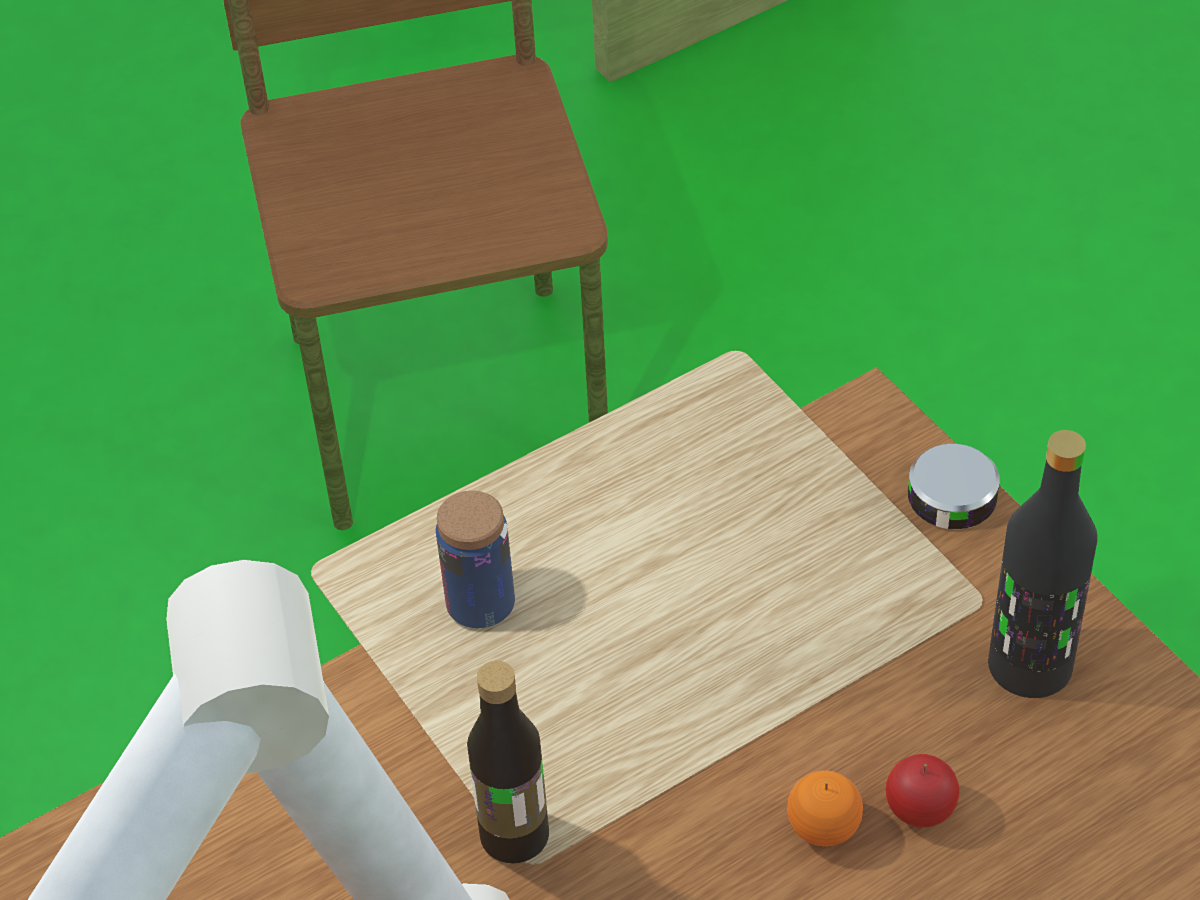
I'm wondering how far the jar at (475, 559) is from the point at (926, 563).
approximately 0.43 m

In this photo, does the can at (953, 486) lie less than 3 m from the point the shot was taken from? Yes or no?
yes

Need the farther of the point at (926, 563) and the bottle at (507, 771) from the camera.
the point at (926, 563)

is the jar at (475, 559) further away than 0.9 m from cam
Yes or no?
yes

Could you tell me how far apart the can at (953, 486) and the bottle at (507, 771) really are?
approximately 0.57 m

What distance is the point at (1115, 583) from the camera at?
approximately 3.29 m

Is the point at (505, 608) less than 4 m from the camera? Yes or no?
yes

